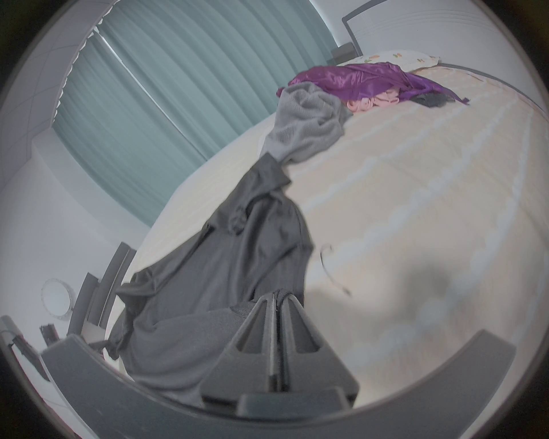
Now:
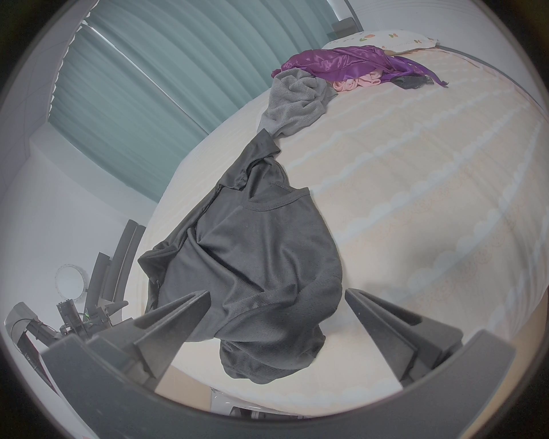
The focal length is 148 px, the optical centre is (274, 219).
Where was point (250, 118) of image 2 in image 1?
[249, 143]
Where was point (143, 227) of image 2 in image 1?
[134, 253]
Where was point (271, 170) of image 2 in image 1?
[280, 209]
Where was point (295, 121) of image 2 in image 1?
[310, 144]
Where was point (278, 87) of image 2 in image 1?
[287, 102]
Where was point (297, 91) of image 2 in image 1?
[311, 108]
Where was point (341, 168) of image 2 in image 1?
[391, 212]
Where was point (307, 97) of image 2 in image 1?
[324, 114]
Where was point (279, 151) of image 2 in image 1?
[289, 182]
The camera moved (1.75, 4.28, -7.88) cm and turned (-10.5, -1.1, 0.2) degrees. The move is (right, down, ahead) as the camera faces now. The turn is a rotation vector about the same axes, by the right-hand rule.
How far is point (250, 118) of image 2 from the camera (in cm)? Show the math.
Same point in image 1: (249, 143)
Lens distortion: too large to triangulate
Depth: about 60.1 cm
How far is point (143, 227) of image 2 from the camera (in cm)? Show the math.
Same point in image 1: (134, 253)
Lens distortion: too large to triangulate
Depth: about 183.4 cm
